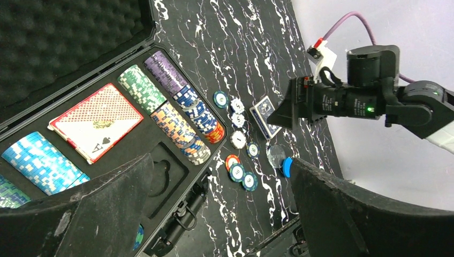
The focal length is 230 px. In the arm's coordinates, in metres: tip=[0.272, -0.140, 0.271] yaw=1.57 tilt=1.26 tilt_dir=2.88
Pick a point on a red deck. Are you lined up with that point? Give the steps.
Red deck: pixel (97, 120)
Going straight down, the gripper lands at: (111, 181)
Offset right in the image ≈ -0.041 m
Offset up in the image ≈ 0.070 m
Image right, in the arm's axes = (cos(yaw), sin(yaw)) = (cos(1.57), sin(1.57)) = (0.001, 1.000)
Image up, in the arm's axes = (-sin(yaw), cos(yaw)) = (-1.000, 0.001)
Move = offset right × image right + offset up × image up = -0.041 × (0.001, 1.000) + 0.070 × (-1.000, 0.001) = (-0.070, -0.041) m
Target = tip + move = (0.272, -0.140) + (-0.070, -0.041) = (0.202, -0.181) m
Distance to move = √((-0.070)² + (-0.041)²) = 0.081 m
Lined up (within 0.02 m)? 0.081 ≥ 0.02, so no
